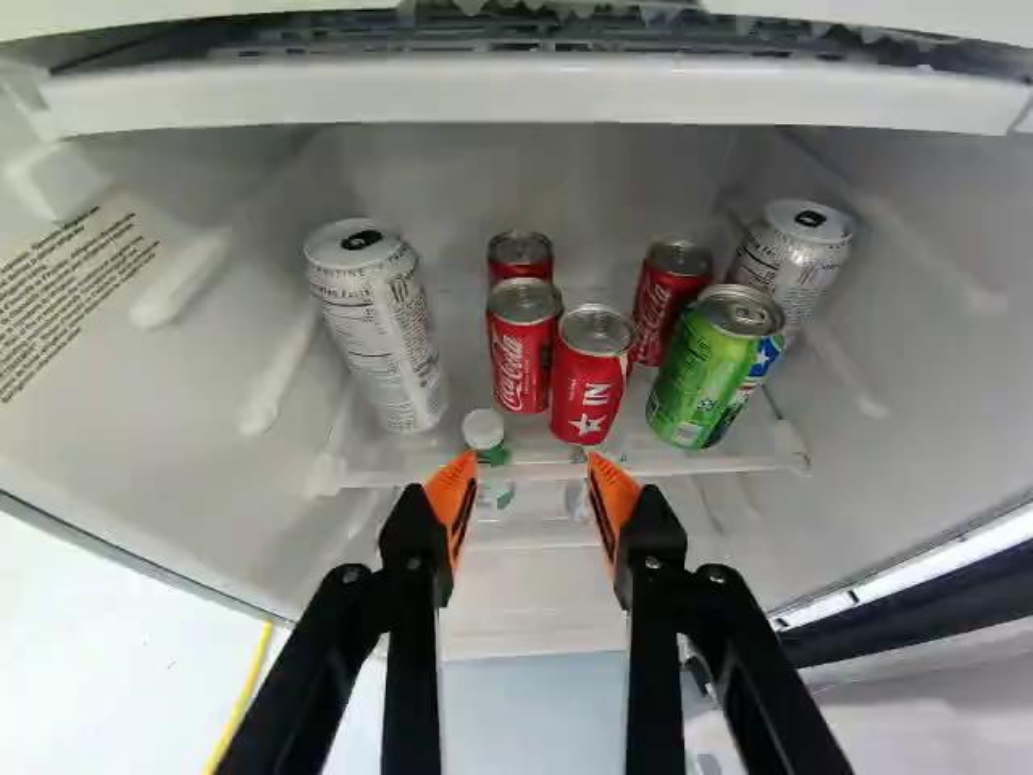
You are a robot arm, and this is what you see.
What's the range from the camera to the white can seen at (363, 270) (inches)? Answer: 8.3 inches
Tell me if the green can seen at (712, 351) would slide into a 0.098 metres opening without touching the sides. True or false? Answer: true
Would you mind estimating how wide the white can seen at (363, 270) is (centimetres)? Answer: 5.9 centimetres
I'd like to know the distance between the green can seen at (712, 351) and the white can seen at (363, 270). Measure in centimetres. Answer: 21.1 centimetres
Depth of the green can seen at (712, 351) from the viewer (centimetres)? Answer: 24.0 centimetres
